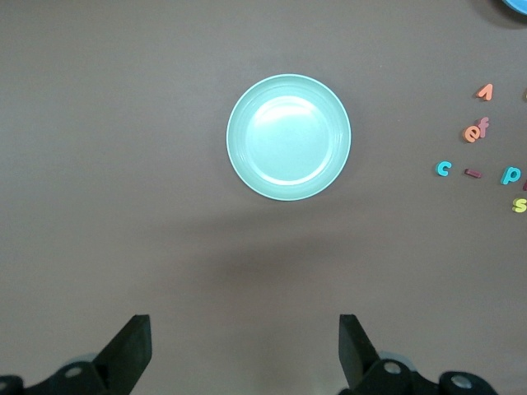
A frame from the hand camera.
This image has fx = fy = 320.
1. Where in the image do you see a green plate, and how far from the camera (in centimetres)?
(288, 137), 52.1 cm
